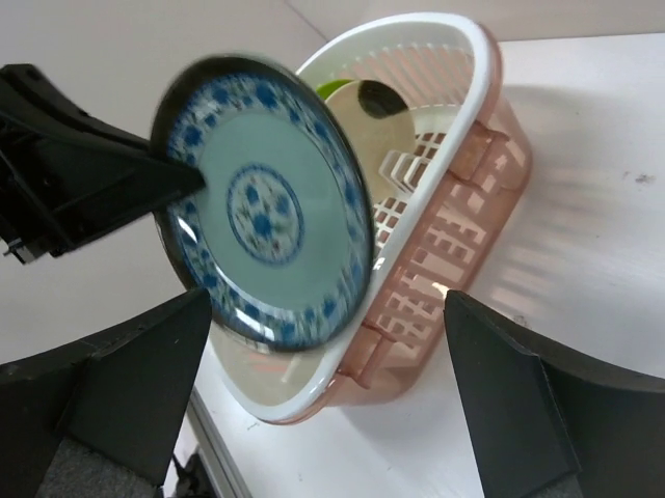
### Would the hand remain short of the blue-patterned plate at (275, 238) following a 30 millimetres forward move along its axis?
Yes

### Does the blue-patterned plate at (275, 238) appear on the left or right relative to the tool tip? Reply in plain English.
To reach the blue-patterned plate at (275, 238), the hand has to go left.

